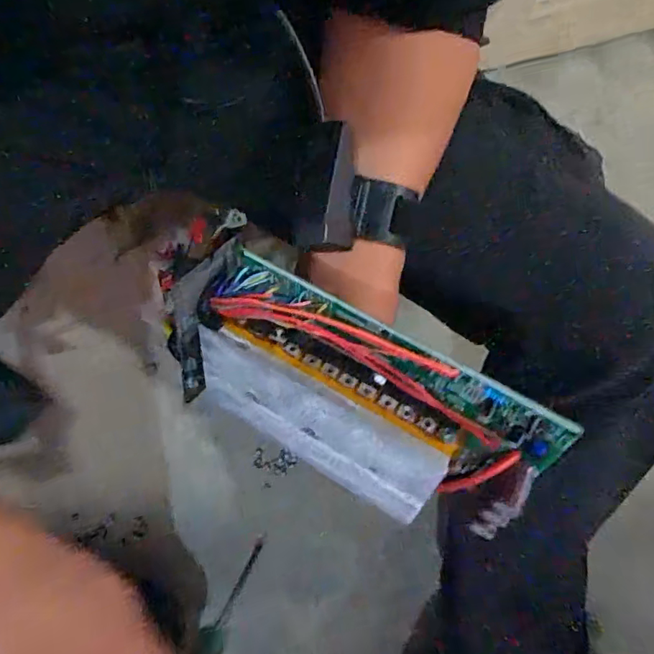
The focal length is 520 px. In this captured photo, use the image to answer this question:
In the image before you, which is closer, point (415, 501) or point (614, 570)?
point (415, 501)

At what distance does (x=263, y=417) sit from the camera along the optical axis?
1.031 ft

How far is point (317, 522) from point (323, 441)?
1.259 ft

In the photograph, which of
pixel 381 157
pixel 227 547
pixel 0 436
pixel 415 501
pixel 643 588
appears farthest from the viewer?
pixel 643 588

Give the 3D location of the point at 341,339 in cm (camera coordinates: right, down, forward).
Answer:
(0.8, 0.7, 29.0)

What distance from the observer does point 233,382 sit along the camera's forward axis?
0.995ft

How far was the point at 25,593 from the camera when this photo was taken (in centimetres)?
23.6

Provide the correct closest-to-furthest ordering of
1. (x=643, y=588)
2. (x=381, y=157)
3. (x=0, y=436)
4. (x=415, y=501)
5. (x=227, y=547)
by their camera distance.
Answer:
(x=0, y=436) < (x=415, y=501) < (x=381, y=157) < (x=227, y=547) < (x=643, y=588)

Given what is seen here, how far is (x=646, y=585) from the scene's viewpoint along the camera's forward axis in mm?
725

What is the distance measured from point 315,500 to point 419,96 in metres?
0.482

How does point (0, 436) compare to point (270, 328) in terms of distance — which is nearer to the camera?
point (0, 436)

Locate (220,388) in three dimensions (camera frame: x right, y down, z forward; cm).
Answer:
(-6.5, 3.7, 31.8)

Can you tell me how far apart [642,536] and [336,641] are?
465 mm

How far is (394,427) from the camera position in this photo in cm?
27.6

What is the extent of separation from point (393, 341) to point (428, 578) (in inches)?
17.93

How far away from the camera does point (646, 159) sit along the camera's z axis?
0.745m

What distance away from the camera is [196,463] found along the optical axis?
2.083 feet

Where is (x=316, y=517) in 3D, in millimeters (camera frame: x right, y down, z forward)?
(-13, 232, 637)

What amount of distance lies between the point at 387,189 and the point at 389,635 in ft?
1.736

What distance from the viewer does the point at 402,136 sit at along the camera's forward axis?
319 millimetres

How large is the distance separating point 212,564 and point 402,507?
1.281 ft

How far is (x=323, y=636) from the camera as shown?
605mm
